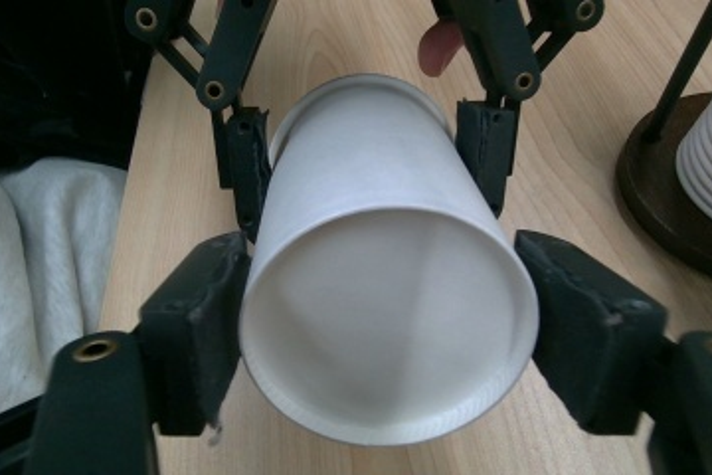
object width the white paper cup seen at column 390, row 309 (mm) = 49
